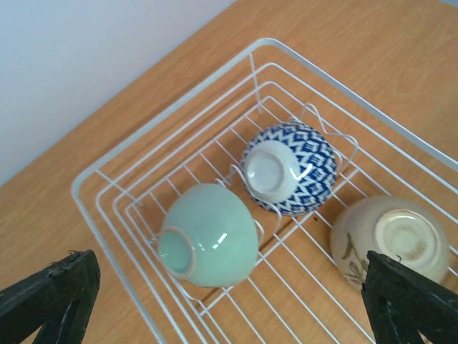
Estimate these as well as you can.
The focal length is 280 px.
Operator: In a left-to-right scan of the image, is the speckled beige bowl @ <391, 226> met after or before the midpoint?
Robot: After.
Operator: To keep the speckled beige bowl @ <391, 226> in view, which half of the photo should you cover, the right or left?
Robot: Left.
